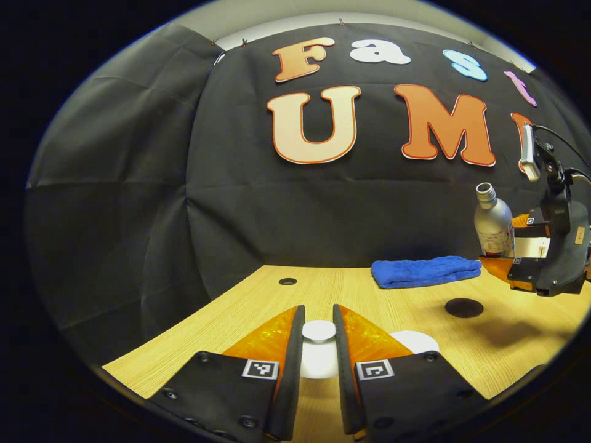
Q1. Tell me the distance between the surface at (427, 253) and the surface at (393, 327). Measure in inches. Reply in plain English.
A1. A straight line from the surface at (427, 253) to the surface at (393, 327) would be 14.7 inches long.

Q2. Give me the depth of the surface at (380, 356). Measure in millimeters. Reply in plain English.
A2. The camera is separated from the surface at (380, 356) by 68 millimeters.

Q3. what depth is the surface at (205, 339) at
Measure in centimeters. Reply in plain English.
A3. From where the picture was taken, the surface at (205, 339) is about 26.2 centimeters away.

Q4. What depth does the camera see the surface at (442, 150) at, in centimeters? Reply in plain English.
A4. The z-distance from the camera to the surface at (442, 150) is 43.8 centimeters.

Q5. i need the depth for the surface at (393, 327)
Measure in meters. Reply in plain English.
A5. The camera sees the surface at (393, 327) at a depth of 0.278 meters.

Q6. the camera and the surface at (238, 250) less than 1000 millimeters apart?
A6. yes

